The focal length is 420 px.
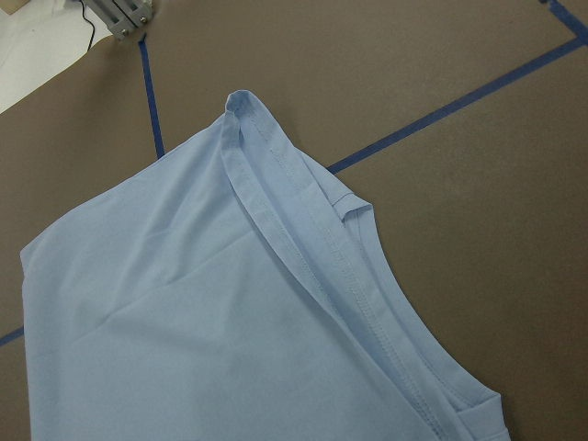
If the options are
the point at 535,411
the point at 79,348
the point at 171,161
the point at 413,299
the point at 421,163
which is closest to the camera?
the point at 535,411

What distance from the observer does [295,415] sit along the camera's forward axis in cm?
30.6

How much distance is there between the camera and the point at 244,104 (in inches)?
17.78

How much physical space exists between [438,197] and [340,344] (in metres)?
0.14

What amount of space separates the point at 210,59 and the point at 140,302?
301mm

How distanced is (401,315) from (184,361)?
0.613 feet

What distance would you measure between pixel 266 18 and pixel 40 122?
0.37 metres

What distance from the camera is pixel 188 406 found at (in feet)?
1.12

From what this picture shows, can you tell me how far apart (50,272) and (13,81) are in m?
0.71

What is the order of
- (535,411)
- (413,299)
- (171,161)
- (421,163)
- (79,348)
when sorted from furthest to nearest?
1. (171,161)
2. (79,348)
3. (421,163)
4. (413,299)
5. (535,411)

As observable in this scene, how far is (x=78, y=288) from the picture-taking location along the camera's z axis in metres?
0.45

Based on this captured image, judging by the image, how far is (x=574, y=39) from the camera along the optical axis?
0.34m

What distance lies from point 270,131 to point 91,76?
1.152ft

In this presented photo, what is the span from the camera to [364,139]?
0.38 m

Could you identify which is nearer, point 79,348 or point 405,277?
point 405,277

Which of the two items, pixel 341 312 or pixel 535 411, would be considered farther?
pixel 341 312

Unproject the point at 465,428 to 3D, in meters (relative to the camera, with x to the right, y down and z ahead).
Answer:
(0.105, 0.130, 0.262)

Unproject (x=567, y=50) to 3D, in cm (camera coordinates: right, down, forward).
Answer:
(21.7, -13.4, 33.8)

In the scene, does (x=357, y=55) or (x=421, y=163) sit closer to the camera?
(x=421, y=163)

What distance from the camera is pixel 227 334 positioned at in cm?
35.4

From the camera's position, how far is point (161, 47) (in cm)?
57.3

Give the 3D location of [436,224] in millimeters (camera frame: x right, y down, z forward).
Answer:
(107, 4, 322)

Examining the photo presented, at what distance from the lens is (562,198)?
29.5 centimetres
